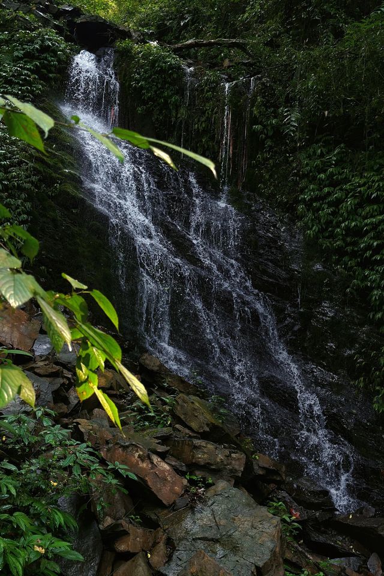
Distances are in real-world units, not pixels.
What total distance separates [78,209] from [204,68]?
24.5ft

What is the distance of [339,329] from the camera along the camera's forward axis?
345 inches

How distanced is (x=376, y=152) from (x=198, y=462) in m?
8.22

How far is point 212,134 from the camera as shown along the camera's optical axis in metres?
12.0

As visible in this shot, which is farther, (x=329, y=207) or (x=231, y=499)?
(x=329, y=207)

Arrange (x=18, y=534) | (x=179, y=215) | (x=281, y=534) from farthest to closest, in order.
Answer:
(x=179, y=215) > (x=281, y=534) > (x=18, y=534)

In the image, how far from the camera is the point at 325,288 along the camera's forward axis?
30.3ft

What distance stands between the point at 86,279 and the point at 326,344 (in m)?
5.00

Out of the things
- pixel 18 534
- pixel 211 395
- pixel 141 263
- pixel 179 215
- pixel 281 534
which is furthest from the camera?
pixel 179 215

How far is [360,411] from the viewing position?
7719mm

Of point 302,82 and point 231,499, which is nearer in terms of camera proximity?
point 231,499

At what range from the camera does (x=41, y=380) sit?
4.43 meters

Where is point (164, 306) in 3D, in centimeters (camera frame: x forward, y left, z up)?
(842, 56, -37)

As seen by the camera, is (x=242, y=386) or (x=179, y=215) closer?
(x=242, y=386)

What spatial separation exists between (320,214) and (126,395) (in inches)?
257

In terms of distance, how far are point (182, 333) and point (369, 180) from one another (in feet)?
17.6

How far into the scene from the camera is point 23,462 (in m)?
3.03

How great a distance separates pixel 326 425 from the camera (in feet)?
24.8

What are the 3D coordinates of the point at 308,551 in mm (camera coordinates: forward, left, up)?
(4914, -1361, -3091)

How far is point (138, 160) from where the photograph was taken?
37.4 ft

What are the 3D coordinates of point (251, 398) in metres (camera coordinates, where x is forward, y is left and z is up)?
(7.63, -1.08, -2.01)

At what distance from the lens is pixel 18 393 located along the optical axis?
28.1 inches

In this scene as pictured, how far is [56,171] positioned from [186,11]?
11498 mm
